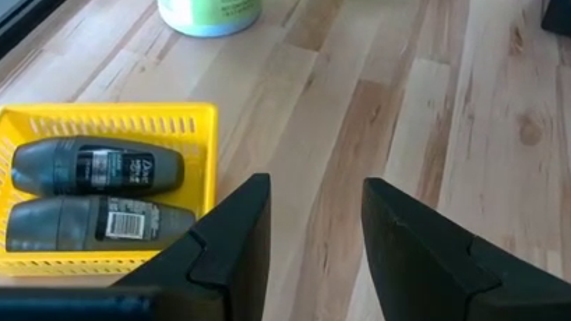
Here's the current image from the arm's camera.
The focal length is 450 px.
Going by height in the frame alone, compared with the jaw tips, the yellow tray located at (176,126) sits higher.
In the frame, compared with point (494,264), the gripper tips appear higher.
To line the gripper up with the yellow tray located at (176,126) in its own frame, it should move 8.3 cm to the left and 5.7 cm down.
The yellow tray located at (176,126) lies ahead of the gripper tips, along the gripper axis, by 21.0 cm.
